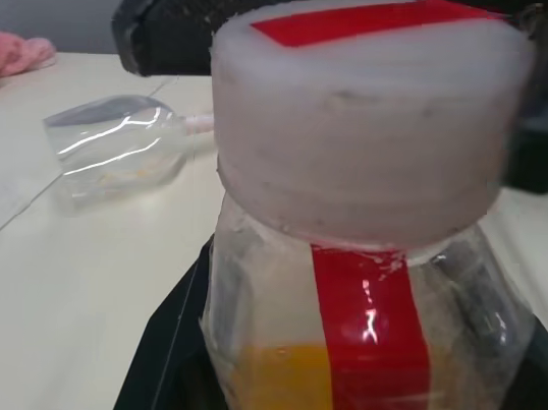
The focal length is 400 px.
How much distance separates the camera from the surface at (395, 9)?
Approximately 63mm.
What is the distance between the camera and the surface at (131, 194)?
Its depth is about 318mm.
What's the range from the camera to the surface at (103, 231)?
It's roughly 282mm from the lens.
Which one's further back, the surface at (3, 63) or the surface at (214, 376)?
The surface at (3, 63) lies farther out.
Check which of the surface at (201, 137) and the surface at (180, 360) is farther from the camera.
That would be the surface at (201, 137).
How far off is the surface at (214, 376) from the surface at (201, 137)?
About 341mm, straight-line.
